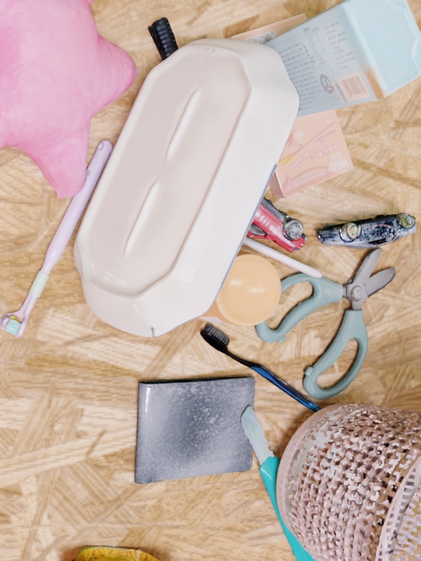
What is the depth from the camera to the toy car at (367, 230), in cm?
71.9
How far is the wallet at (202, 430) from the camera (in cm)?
68.6
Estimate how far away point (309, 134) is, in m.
0.676
